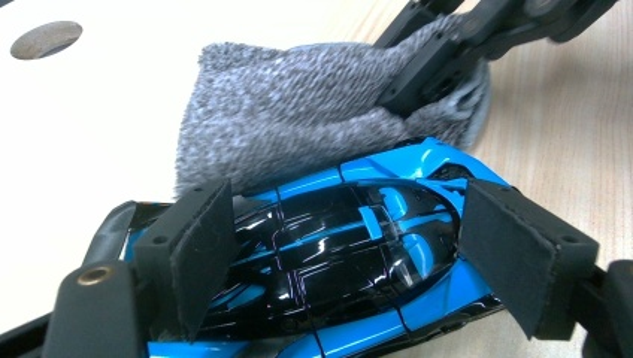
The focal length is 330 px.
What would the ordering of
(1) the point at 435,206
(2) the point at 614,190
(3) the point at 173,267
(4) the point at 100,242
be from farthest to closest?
(2) the point at 614,190 → (1) the point at 435,206 → (4) the point at 100,242 → (3) the point at 173,267

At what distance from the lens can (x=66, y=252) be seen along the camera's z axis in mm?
138

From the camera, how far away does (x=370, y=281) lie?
0.093 metres

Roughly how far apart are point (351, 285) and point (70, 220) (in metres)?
0.135

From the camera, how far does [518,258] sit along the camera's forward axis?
0.068m

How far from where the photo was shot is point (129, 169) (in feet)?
0.529

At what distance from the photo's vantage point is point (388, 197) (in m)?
0.114

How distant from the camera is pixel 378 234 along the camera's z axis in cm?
9.6

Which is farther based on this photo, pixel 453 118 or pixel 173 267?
pixel 453 118

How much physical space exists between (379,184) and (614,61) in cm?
16.9

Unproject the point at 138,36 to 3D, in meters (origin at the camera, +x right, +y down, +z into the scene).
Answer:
(-0.126, -0.101, 0.228)

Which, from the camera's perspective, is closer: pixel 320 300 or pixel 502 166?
pixel 320 300

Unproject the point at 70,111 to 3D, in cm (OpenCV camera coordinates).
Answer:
(-14.5, -4.0, 18.9)

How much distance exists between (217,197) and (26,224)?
0.421 ft

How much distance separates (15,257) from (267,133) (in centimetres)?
12.4

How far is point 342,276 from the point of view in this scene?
3.63 inches

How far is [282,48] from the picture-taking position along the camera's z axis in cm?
20.8

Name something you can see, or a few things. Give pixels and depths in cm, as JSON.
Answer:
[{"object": "blue toy car", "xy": [336, 252], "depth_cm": 9.4}]
